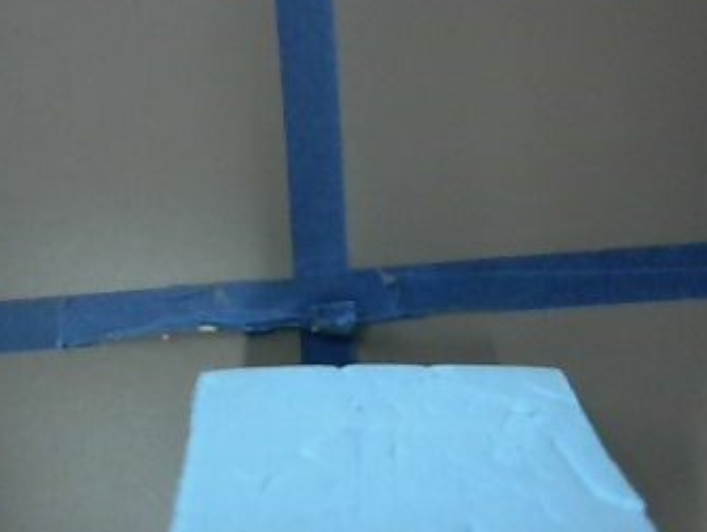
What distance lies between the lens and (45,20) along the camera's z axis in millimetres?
171

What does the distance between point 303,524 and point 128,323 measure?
0.074 meters

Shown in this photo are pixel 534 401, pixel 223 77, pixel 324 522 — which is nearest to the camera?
pixel 324 522

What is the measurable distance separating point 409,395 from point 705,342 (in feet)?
0.194

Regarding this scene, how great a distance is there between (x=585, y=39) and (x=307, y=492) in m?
0.092

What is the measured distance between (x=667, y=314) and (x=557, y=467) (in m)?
0.055

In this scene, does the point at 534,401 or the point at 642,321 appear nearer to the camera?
the point at 534,401

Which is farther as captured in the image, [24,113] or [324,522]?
[24,113]

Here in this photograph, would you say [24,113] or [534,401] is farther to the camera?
[24,113]

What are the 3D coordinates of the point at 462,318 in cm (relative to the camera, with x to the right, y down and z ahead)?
(1.9, 0.9, 17.5)

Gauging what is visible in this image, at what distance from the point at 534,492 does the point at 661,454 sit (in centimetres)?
6.2

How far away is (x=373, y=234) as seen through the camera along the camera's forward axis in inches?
6.83

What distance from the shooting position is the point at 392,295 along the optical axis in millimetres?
175

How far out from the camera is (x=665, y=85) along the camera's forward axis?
16.7 cm

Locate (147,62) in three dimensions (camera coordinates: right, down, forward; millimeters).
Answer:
(-36, -36, 171)

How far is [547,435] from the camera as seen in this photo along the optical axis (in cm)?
13.7

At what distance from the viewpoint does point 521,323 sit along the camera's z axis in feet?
0.572

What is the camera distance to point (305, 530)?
0.377 ft

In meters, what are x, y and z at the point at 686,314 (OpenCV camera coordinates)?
(0.058, 0.009, 0.173)

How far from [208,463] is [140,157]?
0.218 feet

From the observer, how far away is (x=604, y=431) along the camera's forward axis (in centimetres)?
17.6

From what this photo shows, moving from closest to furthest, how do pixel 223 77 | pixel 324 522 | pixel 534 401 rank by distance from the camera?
pixel 324 522, pixel 534 401, pixel 223 77

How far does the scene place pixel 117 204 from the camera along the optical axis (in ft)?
0.574
